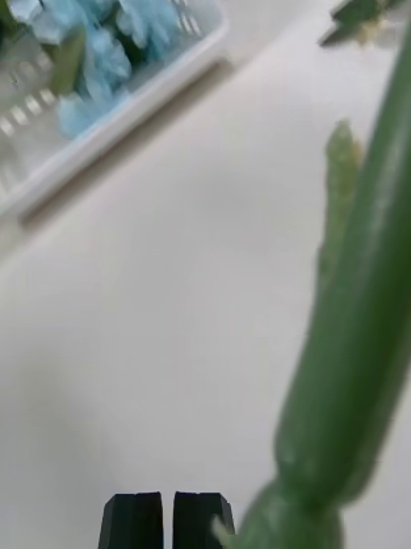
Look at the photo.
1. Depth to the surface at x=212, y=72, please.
about 57.4 cm
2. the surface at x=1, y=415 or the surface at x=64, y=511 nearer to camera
the surface at x=64, y=511
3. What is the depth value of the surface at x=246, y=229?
about 37.7 cm
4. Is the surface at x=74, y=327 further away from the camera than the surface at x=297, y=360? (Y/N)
Y
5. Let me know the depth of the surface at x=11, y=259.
about 51.9 cm
